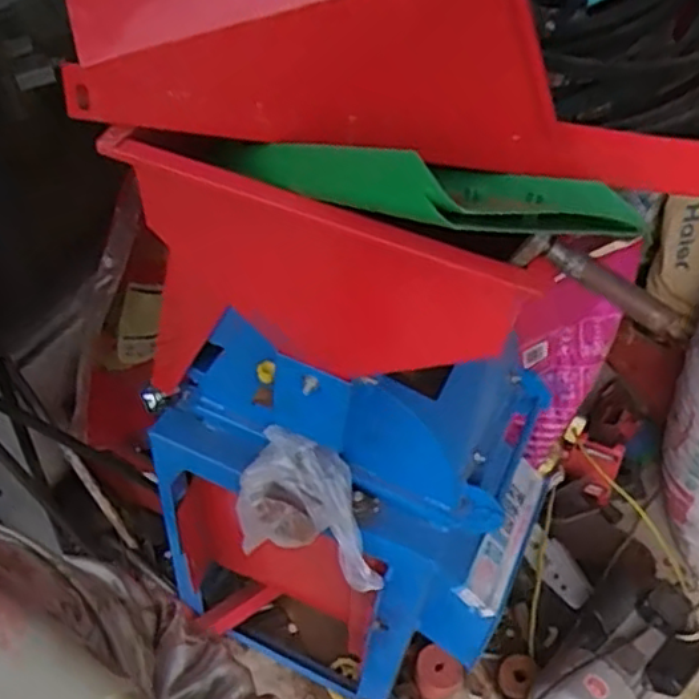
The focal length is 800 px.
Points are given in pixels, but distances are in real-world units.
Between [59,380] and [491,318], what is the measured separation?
37.75 inches

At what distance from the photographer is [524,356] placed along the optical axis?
131.8cm

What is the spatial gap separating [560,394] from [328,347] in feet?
2.34

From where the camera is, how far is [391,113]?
0.60 m

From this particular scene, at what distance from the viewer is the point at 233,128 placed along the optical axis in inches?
25.40

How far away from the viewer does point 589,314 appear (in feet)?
4.25

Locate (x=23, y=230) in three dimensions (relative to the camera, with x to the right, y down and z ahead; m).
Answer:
(-0.560, -0.204, 1.377)

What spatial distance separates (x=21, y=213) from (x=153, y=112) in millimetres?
812

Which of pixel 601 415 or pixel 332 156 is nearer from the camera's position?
pixel 332 156

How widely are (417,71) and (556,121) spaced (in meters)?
0.11

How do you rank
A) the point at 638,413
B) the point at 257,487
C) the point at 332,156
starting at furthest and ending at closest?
1. the point at 638,413
2. the point at 257,487
3. the point at 332,156

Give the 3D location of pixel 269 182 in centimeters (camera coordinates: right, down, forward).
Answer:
(-6.2, -12.8, 61.9)

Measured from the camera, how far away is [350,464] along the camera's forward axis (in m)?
0.94

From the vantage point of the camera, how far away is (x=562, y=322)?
1.30 metres

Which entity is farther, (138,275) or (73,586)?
(138,275)

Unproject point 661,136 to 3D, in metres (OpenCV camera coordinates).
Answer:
(0.227, -0.155, 0.587)

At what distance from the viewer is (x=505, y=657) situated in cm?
141.3

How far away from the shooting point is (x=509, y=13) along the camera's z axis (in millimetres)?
537

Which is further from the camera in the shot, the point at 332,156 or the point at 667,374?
the point at 667,374

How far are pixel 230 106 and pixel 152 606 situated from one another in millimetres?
382

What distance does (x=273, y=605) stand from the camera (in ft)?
4.69

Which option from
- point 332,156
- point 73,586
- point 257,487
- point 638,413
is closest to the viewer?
point 73,586

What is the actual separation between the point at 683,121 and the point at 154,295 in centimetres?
101.6
